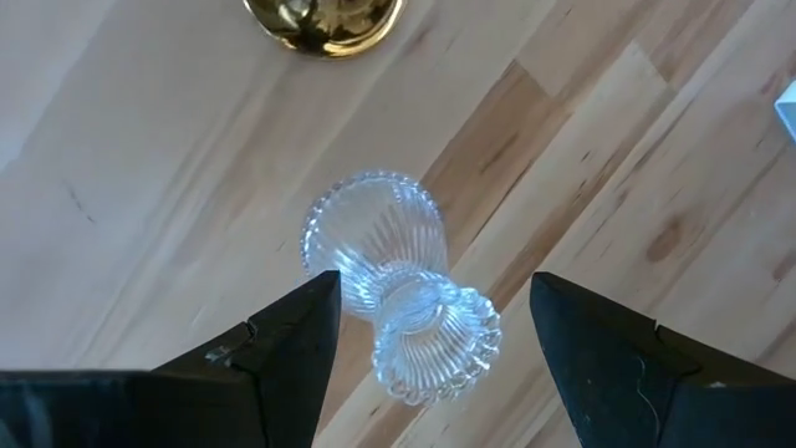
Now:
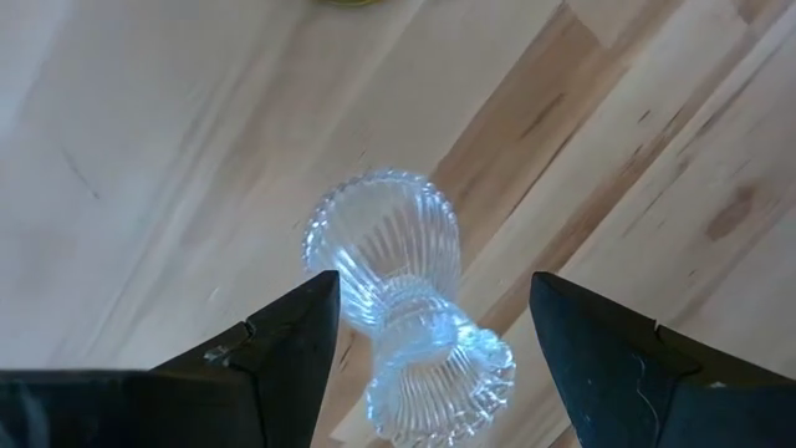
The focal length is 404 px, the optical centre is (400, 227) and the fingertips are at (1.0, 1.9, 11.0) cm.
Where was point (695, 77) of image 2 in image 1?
[628, 123]
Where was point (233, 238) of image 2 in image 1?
[222, 258]
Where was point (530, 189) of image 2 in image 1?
[492, 216]
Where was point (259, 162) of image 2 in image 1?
[246, 193]
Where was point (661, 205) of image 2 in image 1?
[606, 230]
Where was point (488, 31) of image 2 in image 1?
[451, 82]
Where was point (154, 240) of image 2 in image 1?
[146, 260]
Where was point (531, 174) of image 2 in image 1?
[492, 203]
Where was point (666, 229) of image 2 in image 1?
[612, 252]
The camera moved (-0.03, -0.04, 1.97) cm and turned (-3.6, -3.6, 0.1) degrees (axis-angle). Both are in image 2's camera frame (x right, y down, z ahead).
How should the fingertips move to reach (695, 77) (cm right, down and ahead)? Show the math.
Match in image 1: (628, 123)
Lens distortion: small
Corrected for the turn = (628, 123) rotated by (3.6, 3.6, -0.1) degrees = (667, 90)
Disparity in x = 667 - 695 = -28 px
Pixels from centre = 667 - 400 = 267 px
Depth = (focal length * move right - pixels from centre * move ahead) / disparity = (404 * (-0.03) - 267 * 1.97) / (-28) = (-12.12 - 525.99) / (-28) = -538.11 / (-28) = 19.2 cm
Right of the camera ≈ 14.2 cm
Down from the camera ≈ -7.2 cm
From the fingertips = (right, down, depth) - fingertips = (14.2, -7.2, 19.2) - (1.0, 1.9, 11.0) = (13.2, -9.1, 8.2) cm
Between the fingers? no
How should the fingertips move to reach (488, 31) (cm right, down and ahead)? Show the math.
Match in image 1: (451, 82)
Lens distortion: small
Corrected for the turn = (451, 82) rotated by (3.6, 3.6, -0.1) degrees = (478, 51)
Disparity in y = 51 - 31 = 20 px
Pixels from centre = 51 - 227 = -176 px
Depth = (focal length * move down - pixels from centre * move ahead) / disparity = (404 * (-0.04) - (-176) * 1.97) / 20 = (-16.16 - (-346.72)) / 20 = 330.56 / 20 = 16.5 cm
Right of the camera = (x - centre x) * depth / focal length = (488 - 400) * 16.5 / 404 = 3.6 cm
Down from the camera = (y - centre y) * depth / focal length = (31 - 227) * 16.5 / 404 = -8.0 cm
From the fingertips = (right, down, depth) - fingertips = (3.6, -8.0, 16.5) - (1.0, 1.9, 11.0) = (2.6, -9.9, 5.5) cm
Between the fingers? no
